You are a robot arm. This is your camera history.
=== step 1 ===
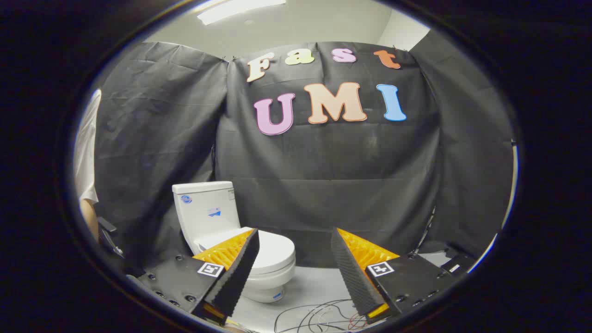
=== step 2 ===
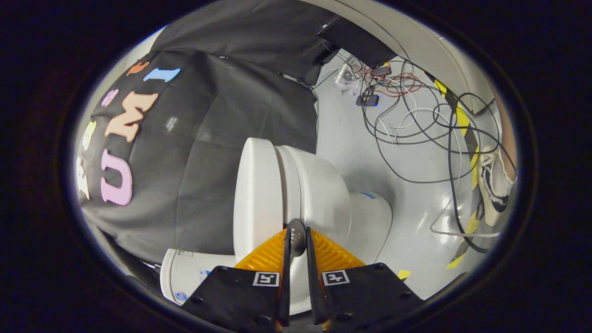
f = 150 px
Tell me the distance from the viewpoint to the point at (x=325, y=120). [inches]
It's 32.9in away.
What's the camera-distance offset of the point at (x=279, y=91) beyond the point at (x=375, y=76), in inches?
Around 14.8in deeper.
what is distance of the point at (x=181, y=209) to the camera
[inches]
Maybe 20.2in.
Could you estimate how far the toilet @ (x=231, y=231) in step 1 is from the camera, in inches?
Roughly 30.8in from the viewpoint.
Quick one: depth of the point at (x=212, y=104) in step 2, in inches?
It's roughly 25.7in from the lens.
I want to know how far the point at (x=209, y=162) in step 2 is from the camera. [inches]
About 24.6in from the camera.
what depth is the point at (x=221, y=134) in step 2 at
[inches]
About 26.5in from the camera.
